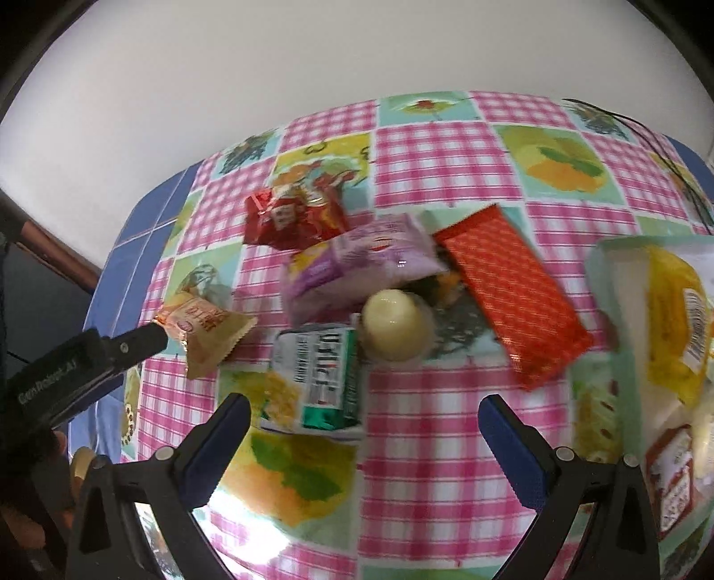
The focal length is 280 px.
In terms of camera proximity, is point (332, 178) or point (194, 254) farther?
point (194, 254)

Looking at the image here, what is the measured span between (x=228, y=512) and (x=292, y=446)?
0.084 meters

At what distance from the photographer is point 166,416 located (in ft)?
0.639

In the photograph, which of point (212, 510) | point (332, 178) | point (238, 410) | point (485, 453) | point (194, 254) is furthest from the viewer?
point (194, 254)

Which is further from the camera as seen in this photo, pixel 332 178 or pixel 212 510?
pixel 332 178

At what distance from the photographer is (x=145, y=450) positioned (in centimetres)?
18.7

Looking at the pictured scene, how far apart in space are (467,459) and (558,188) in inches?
8.73

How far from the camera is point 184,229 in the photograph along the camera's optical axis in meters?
0.292

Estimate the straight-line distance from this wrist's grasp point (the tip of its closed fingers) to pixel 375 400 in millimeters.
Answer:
33

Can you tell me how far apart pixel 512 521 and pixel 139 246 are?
559 mm

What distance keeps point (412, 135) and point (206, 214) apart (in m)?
0.254

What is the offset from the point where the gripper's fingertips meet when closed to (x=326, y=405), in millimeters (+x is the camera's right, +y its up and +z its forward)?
(-19, -11, 7)

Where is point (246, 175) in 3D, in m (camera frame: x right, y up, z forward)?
(-0.144, 0.173, 0.289)

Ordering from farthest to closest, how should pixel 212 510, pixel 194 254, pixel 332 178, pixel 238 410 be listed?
pixel 194 254, pixel 332 178, pixel 212 510, pixel 238 410

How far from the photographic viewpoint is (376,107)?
10.65 inches

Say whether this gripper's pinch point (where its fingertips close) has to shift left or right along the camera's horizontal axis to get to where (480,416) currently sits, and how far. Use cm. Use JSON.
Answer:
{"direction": "right", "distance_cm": 4.9}

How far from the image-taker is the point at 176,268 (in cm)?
26.5

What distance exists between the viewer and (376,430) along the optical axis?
0.151 meters

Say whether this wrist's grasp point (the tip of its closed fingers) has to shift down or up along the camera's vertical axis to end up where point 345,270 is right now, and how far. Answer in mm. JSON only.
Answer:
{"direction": "up", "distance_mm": 62}

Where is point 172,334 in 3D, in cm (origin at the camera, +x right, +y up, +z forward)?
(-14.6, -1.5, 17.6)

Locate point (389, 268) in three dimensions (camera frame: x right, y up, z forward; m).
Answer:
(0.016, 0.026, 0.153)

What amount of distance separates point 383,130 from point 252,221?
176 mm

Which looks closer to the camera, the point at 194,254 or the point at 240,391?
the point at 240,391

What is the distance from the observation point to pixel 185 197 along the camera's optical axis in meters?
0.331

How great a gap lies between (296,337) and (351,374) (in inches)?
1.54

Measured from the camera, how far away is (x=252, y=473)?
157 millimetres

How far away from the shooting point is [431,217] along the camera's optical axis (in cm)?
19.4
